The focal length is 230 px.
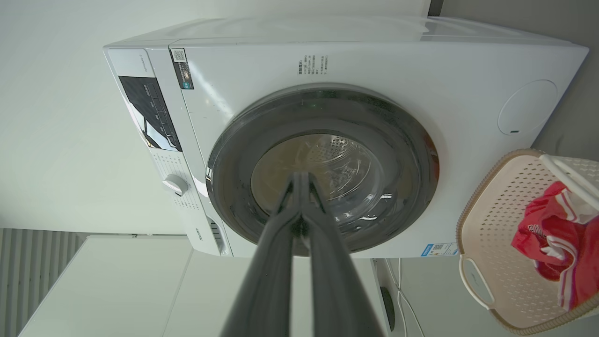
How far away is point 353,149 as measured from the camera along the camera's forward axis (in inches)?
19.91

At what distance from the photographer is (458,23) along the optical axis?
0.58 m

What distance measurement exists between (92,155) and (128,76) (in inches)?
40.71

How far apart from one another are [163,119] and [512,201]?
0.73 metres

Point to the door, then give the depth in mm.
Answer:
(407, 140), 417 mm

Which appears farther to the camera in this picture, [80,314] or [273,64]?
[80,314]

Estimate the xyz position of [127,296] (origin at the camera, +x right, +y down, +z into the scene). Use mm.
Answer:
(-895, 687, 1199)

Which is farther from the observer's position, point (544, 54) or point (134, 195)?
point (134, 195)

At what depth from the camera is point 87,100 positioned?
959mm

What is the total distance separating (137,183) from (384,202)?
126.1cm

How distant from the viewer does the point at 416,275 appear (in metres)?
1.05

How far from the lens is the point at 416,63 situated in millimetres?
371

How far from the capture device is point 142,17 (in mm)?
791

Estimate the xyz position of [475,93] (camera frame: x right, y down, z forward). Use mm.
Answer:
(315, -130, 400)

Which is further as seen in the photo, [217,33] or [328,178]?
[328,178]

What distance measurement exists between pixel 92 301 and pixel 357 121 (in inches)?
64.03

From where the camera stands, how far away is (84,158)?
1.14 meters

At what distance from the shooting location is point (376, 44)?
355mm
